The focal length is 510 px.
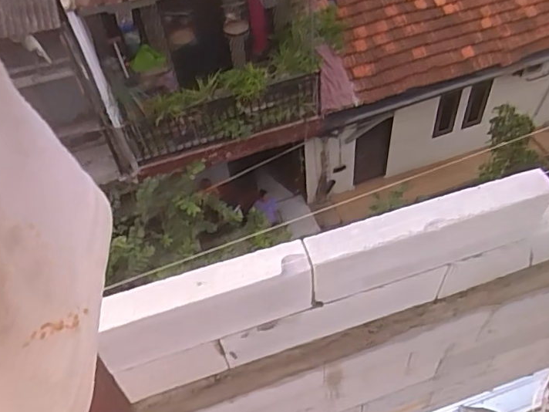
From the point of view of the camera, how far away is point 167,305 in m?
1.031

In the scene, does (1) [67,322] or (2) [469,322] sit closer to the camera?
(1) [67,322]

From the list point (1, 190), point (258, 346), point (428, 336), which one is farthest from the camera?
point (428, 336)

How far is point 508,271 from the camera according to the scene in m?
1.401

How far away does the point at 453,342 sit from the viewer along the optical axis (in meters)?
1.749

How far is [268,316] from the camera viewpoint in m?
1.170

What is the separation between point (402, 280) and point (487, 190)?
0.297 m

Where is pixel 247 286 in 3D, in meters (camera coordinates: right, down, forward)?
(-0.055, 0.165, 1.049)

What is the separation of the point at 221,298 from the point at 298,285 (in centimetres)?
16.5

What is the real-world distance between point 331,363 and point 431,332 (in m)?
0.337

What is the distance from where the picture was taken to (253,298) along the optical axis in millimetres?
1082

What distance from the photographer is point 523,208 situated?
114.8 centimetres

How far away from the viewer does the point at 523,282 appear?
59.04 inches

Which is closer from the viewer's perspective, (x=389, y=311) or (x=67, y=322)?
(x=67, y=322)

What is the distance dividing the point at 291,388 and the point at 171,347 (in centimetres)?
57.6

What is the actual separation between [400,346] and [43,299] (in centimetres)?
152.5

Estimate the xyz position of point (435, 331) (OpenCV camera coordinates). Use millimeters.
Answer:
(508, 396, 1594)

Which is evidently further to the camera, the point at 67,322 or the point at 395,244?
the point at 395,244

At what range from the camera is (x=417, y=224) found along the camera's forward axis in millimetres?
1092

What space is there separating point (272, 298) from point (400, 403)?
3.858ft

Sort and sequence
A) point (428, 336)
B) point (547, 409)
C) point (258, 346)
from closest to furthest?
point (547, 409) < point (258, 346) < point (428, 336)

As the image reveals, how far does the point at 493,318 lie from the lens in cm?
168.4

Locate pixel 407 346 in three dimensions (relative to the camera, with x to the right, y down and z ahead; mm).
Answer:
(423, 447, 1610)
